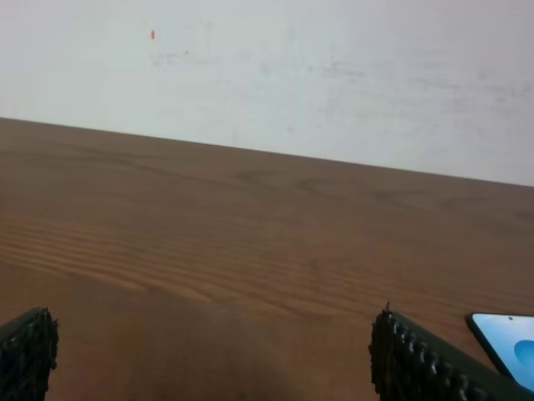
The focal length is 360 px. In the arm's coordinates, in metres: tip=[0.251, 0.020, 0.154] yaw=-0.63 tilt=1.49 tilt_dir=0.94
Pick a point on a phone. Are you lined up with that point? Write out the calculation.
Phone: pixel (524, 341)
Spot straight below the gripper: below the picture
Gap right in the picture ≈ 0.270 m
Gap up in the picture ≈ 0.134 m
Picture right, in the arm's axes = (cos(yaw), sin(yaw)) = (cos(-0.63), sin(-0.63)) = (0.808, -0.589)
Picture up, in the arm's axes = (-sin(yaw), cos(yaw)) = (0.589, 0.808)
Move = gap right × picture right + gap up × picture up = 0.270 × (0.808, -0.589) + 0.134 × (0.589, 0.808) = (0.297, -0.051) m
New position = tip + move = (0.251, 0.020) + (0.297, -0.051) = (0.548, -0.031) m
Length of the move = √(0.297² + (-0.051)²) = 0.301 m
Lined up (within 0.02 m)? 0.301 ≥ 0.02, so no
